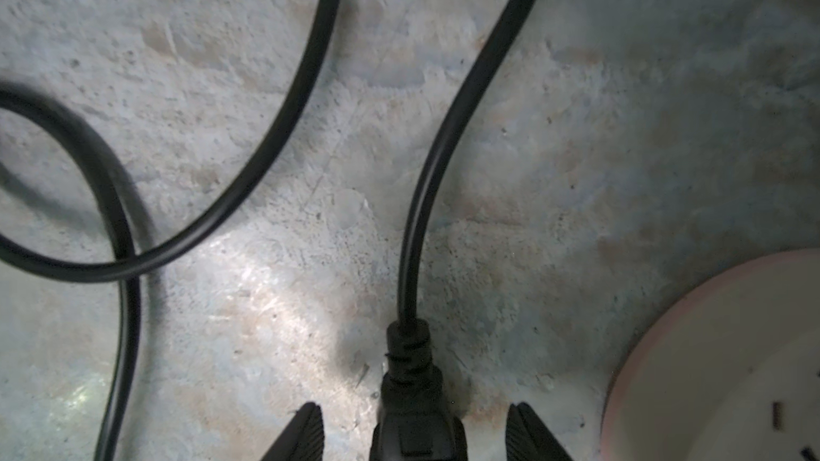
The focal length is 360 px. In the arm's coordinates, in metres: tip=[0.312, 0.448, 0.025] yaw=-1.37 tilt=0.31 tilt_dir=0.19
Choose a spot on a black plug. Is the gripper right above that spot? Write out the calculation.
Black plug: at (419, 441)
Where the gripper would land: (410, 426)
Gap right in the picture: about 0.003 m
Gap up in the picture: about -0.002 m
Picture right, in the arm's axes = (cos(yaw), sin(yaw)) = (cos(-1.37), sin(-1.37)) = (0.199, -0.980)
Picture up, in the arm's axes = (-sin(yaw), cos(yaw)) = (0.980, 0.199)
Move = gap right * picture right + gap up * picture up = 0.003 * (0.199, -0.980) + (-0.002) * (0.980, 0.199) = (-0.001, -0.003) m
New position = tip + move = (0.312, 0.448) + (-0.001, -0.003) = (0.311, 0.445) m
Distance to move = sqrt((-0.001)^2 + (-0.003)^2) = 0.003 m
Lined up (within 0.02 m)? 0.003 < 0.02, so yes
